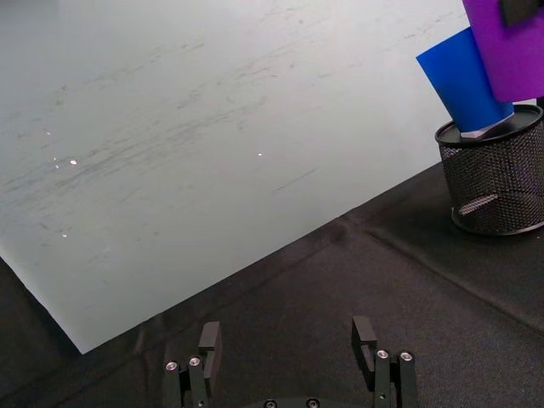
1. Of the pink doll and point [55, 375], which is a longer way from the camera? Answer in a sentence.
I can't tell, because I don't see any pink doll.
2. From where this photo was taken, how far away is the blue cup? Tell me briefly.
Maybe 10.7 inches.
3. Point [24, 201] or point [315, 84], which one's closer? Answer in a sentence.
Point [24, 201] is nearer.
4. What distance separates point [428, 47] from the camera? Tell me briefly.
Close to 30.1 inches.
